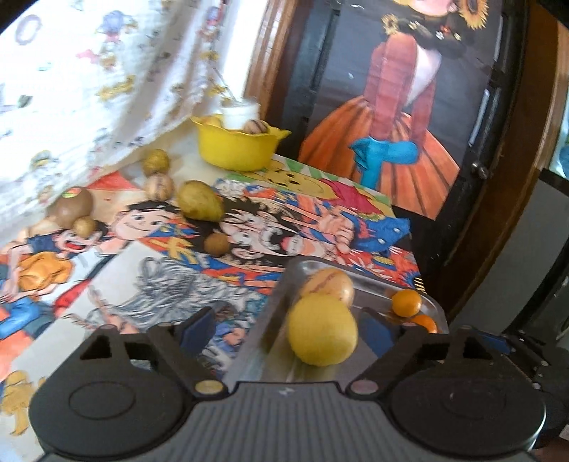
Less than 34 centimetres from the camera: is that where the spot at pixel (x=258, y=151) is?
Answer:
no
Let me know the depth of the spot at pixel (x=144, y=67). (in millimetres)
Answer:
275 millimetres, roughly.
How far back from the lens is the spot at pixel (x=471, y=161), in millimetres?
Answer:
The depth is 797 millimetres.
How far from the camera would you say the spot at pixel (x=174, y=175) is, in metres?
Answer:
I'd estimate 0.466 metres.
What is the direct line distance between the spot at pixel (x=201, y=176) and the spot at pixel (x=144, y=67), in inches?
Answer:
Somewhere around 9.8 inches.
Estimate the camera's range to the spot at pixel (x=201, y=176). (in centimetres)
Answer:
Around 48.7 centimetres.
